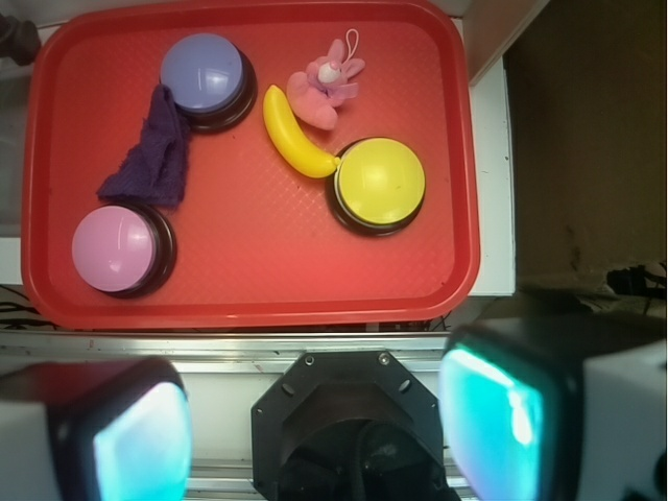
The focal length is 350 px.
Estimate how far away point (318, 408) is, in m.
0.229
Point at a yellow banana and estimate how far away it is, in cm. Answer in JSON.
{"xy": [292, 137], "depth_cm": 28.1}
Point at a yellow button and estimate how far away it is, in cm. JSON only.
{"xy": [379, 182], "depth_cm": 27.0}
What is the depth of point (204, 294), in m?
0.300
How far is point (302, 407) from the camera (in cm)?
24.6
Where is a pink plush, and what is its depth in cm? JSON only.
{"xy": [325, 82], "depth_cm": 27.8}
